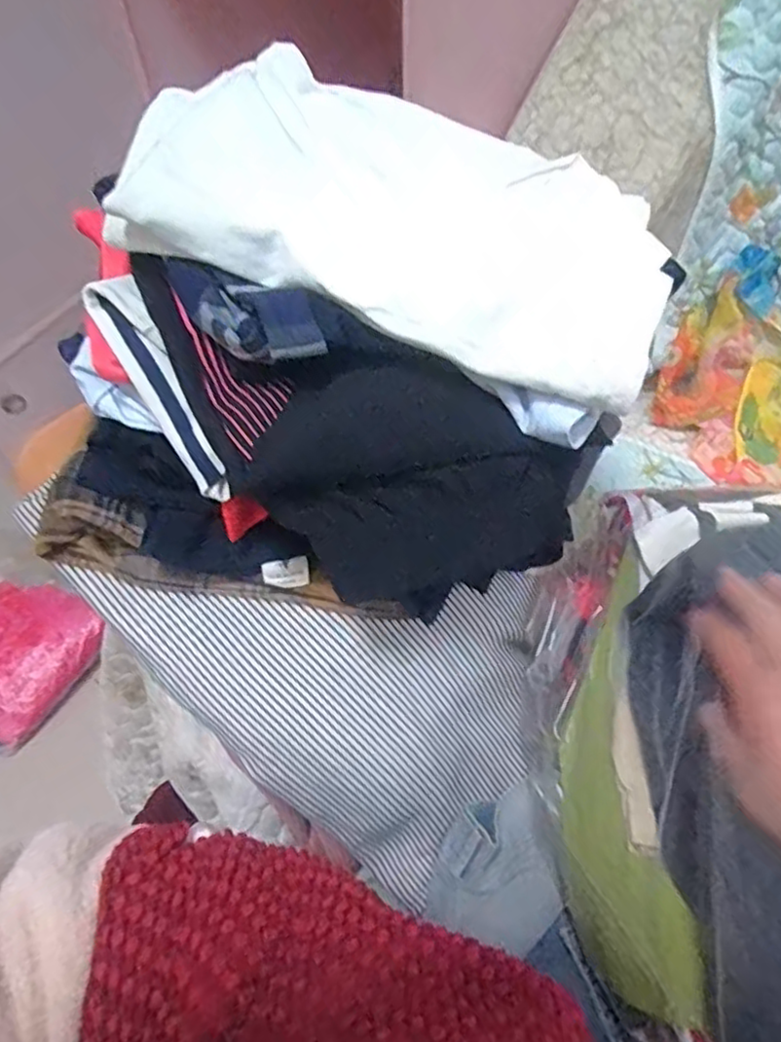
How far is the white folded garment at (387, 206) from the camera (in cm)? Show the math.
Edges: (140, 122), (659, 317)
True size ≈ 29.1 cm
Size in the image = √((659 − 140)² + (317 − 122)²) = 554 px
Focal length ≈ 670 px
Depth = focal length × true size / size in the image = 670 × 29.1 / 554 = 35.2 cm
